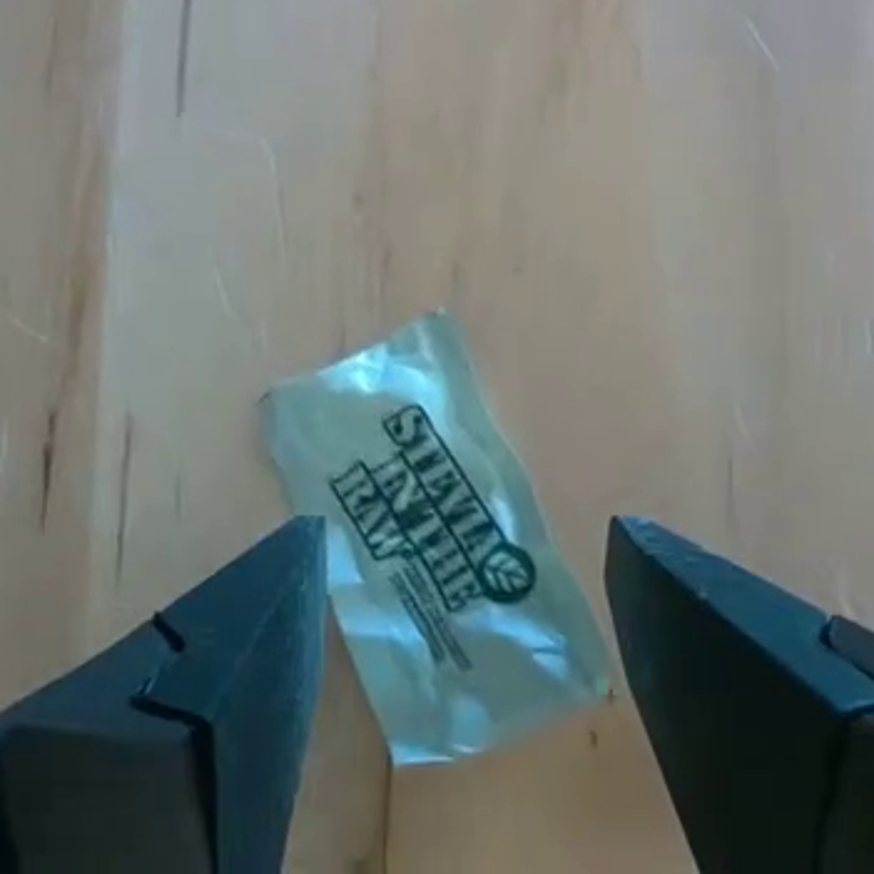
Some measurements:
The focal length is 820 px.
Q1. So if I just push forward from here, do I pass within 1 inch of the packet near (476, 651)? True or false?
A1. True

